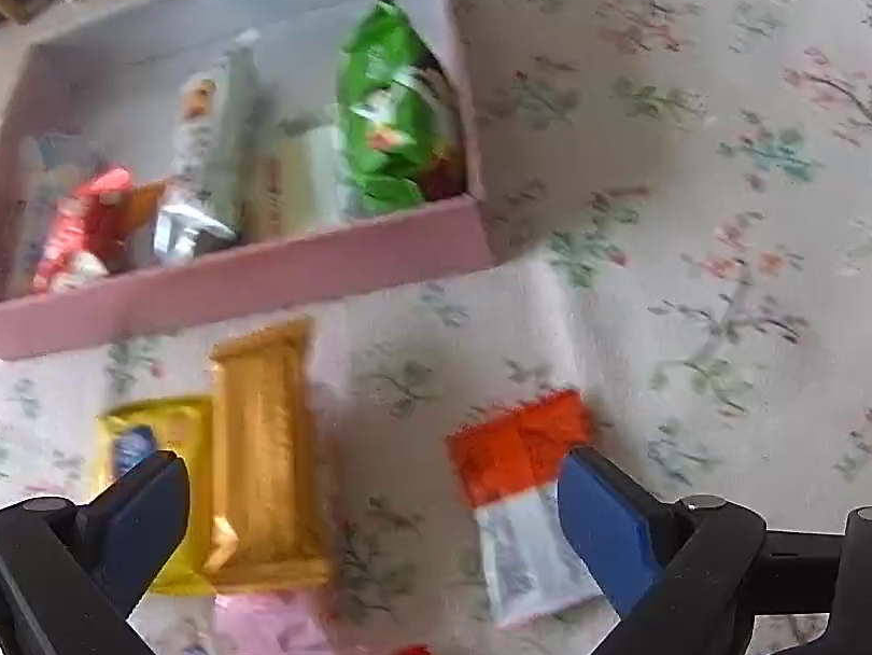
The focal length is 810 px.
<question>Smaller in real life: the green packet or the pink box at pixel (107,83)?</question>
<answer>green packet</answer>
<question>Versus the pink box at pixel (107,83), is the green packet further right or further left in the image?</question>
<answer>right</answer>
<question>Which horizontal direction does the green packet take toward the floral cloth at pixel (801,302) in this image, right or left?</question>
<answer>right</answer>
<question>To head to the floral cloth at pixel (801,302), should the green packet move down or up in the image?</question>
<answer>down</answer>
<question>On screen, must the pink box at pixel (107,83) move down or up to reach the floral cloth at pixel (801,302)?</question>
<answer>down</answer>
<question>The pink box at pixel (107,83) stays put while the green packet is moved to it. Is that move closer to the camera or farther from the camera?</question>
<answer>farther</answer>
